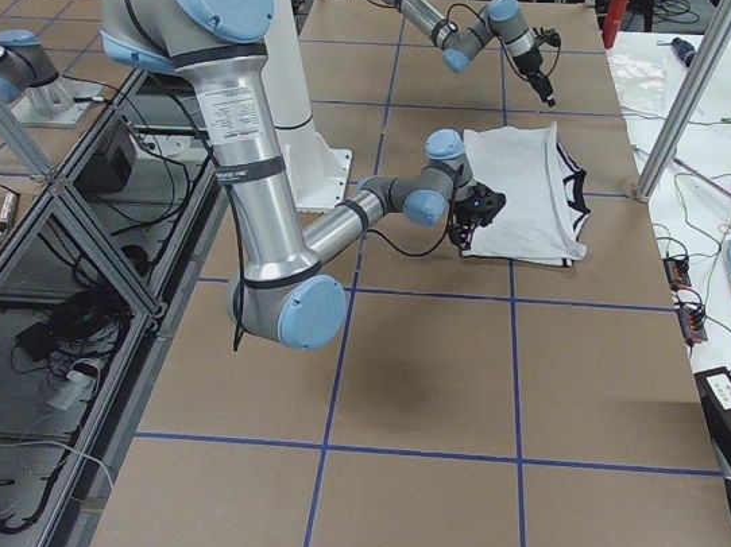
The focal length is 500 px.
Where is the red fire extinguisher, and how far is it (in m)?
(615, 11), 2.023 m
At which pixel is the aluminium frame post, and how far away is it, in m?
(706, 73), 1.117 m
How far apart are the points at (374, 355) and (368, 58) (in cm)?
128.5
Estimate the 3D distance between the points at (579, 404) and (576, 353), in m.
0.13
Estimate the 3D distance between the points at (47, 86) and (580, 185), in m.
1.77
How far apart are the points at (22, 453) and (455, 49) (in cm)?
198.4
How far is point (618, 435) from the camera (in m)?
1.04
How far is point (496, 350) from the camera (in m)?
1.15
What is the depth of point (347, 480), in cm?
98.4
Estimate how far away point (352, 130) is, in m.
1.63
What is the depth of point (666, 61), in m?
2.07
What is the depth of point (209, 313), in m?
1.21
